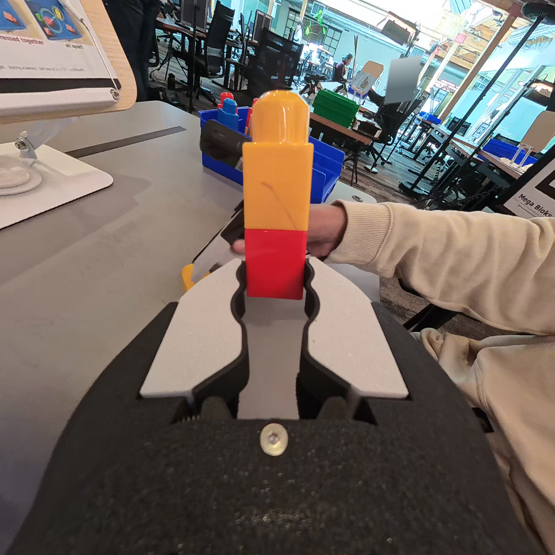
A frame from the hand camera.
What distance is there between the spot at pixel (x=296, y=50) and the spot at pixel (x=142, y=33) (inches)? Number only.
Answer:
57.9
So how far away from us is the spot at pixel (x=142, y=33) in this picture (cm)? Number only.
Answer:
221.2
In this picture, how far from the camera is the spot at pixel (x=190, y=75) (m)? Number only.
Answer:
2.828
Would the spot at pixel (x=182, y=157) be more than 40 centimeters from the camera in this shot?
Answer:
Yes.
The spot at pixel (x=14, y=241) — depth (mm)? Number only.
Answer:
264
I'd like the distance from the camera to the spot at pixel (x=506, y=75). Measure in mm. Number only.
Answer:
4807
